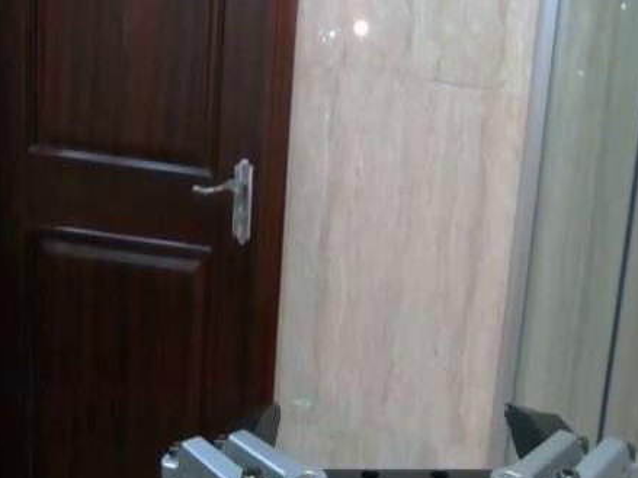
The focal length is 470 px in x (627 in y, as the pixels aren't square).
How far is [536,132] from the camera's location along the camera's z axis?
98.2cm

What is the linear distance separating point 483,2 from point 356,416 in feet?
2.453

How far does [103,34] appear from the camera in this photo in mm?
1178

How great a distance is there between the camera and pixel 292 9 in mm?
1017

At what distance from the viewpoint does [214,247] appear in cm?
118.7

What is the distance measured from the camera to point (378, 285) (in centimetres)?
105.8

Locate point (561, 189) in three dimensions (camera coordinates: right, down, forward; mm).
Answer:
(537, -83, 993)

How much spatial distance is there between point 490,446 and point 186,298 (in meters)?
0.778

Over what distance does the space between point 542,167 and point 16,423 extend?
53.61 inches

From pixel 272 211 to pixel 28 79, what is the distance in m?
0.645

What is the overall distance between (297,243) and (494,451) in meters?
0.573

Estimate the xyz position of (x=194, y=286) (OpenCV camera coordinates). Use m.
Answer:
(-0.304, 0.089, 1.199)

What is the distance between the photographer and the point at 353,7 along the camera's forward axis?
1.026 m

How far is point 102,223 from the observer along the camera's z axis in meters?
1.208

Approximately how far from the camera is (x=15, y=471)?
1.277 meters

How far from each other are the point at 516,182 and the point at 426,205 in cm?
20.6

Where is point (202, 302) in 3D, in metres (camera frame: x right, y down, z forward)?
(-0.283, 0.118, 1.200)

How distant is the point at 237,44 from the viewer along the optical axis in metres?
1.149
